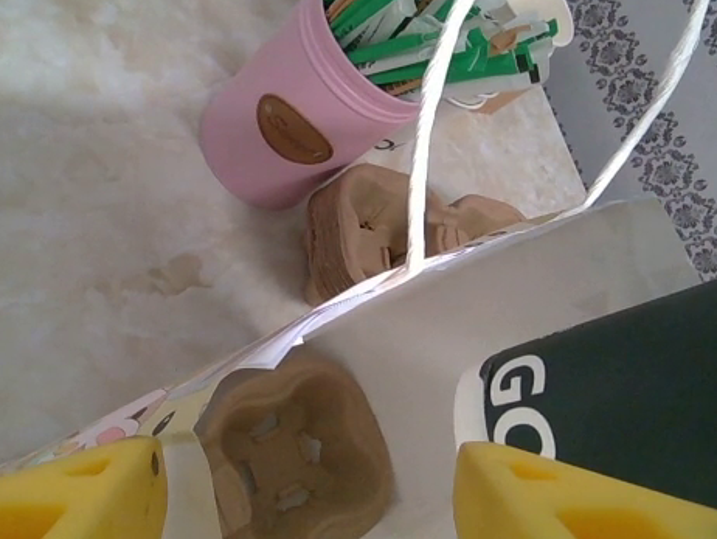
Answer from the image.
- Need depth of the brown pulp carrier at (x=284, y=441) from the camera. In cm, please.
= 38.4
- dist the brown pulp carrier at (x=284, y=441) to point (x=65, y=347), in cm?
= 14.4
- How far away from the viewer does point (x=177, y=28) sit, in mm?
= 467
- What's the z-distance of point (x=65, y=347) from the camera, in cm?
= 33.8
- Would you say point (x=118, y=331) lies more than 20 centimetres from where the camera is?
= yep
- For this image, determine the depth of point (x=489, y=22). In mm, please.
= 305
